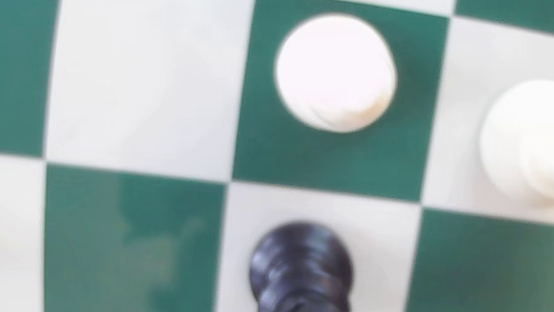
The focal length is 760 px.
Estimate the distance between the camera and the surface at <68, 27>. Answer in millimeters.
137
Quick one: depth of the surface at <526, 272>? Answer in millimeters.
143
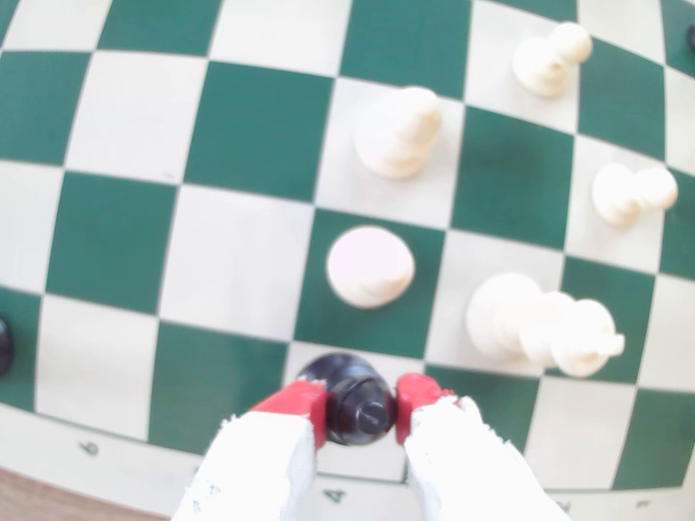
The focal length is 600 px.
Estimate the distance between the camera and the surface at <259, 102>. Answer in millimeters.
155
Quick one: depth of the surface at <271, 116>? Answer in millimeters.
155
